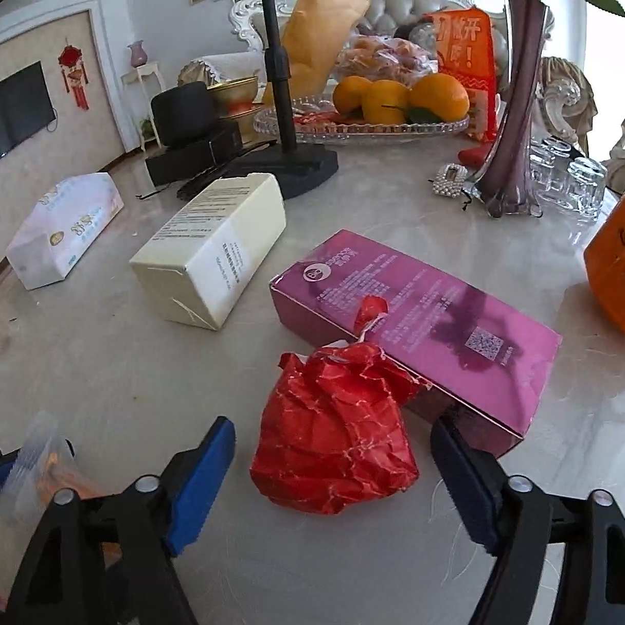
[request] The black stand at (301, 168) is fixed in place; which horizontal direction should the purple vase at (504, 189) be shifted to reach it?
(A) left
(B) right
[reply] (A) left
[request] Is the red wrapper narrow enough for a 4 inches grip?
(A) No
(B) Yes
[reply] (B) Yes
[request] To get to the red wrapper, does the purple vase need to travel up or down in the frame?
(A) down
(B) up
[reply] (A) down
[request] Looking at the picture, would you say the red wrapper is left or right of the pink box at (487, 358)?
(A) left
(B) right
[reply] (A) left
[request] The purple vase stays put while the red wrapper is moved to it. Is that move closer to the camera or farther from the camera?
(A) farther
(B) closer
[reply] (A) farther
